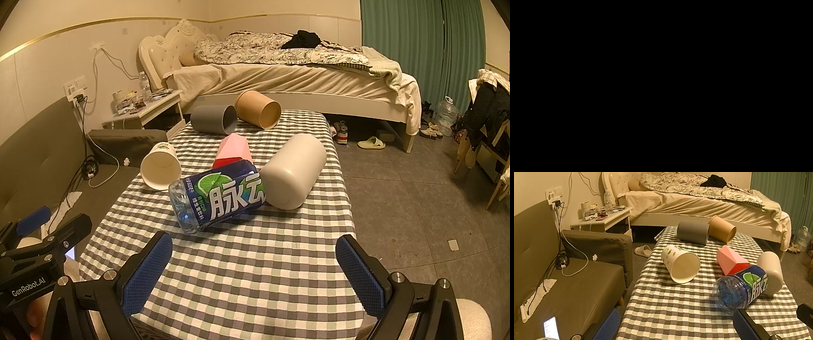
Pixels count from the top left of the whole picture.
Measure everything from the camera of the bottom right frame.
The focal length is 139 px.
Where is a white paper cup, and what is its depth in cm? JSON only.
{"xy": [680, 263], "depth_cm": 28.8}
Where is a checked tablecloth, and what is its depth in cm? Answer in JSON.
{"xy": [681, 329], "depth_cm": 21.2}
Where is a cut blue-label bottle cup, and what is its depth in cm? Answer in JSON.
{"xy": [740, 288], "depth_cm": 20.7}
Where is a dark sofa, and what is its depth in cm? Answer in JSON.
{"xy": [557, 278], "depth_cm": 57.6}
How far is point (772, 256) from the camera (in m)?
0.288
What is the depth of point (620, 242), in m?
0.669
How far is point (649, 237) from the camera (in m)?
1.691
